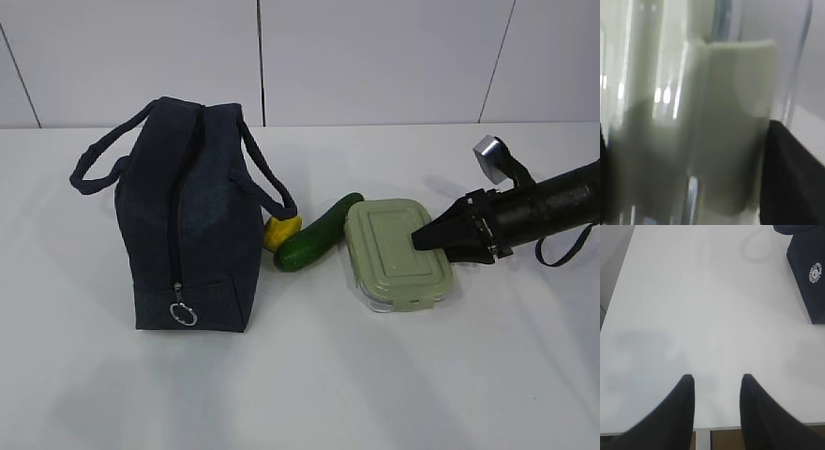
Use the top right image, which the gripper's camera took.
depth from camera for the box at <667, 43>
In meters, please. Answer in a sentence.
The depth of the box at <667, 43> is 0.091 metres.

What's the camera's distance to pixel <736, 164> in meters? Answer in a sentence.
The image puts pixel <736, 164> at a depth of 0.105 metres.

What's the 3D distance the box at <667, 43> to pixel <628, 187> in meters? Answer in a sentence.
The Euclidean distance from the box at <667, 43> to pixel <628, 187> measures 0.038 metres.

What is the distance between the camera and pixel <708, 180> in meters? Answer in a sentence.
Along the camera's viewing axis, pixel <708, 180> is 0.102 metres out.

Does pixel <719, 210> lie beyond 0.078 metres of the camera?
yes

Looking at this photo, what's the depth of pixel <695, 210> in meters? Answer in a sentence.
By my estimate, pixel <695, 210> is 0.104 metres from the camera.

